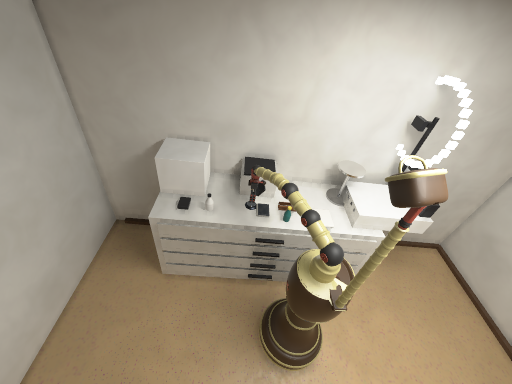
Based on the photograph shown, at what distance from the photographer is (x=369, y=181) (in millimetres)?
2445

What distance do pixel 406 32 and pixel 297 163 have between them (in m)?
1.22

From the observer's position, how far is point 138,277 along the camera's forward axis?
2.35 meters

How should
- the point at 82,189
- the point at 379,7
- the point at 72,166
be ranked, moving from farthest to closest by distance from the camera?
the point at 82,189, the point at 72,166, the point at 379,7

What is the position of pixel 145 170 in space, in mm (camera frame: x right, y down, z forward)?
(-1093, -213, 2353)

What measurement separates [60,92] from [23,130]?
1.470 ft

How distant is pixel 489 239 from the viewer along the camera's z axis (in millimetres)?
2549

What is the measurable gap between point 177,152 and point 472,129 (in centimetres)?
252.1

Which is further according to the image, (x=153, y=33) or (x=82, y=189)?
(x=82, y=189)

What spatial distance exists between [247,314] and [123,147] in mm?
1921

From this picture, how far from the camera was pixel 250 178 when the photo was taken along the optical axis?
2.05 meters

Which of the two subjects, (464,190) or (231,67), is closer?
(231,67)

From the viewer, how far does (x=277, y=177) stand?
1.56 metres

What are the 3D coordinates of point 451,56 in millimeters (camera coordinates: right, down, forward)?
(1387, -961, 1688)

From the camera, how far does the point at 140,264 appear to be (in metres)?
2.45

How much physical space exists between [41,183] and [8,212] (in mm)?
294

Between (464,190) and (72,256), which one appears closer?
(72,256)

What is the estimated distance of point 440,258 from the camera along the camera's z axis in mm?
3027

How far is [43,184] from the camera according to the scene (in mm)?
1710

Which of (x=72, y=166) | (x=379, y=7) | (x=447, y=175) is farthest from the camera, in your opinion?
(x=447, y=175)

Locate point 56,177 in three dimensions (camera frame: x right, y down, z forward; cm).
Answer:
(-153.2, -11.1, 182.7)

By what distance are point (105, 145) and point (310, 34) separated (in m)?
1.93

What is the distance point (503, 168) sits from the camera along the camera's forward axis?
233.6cm
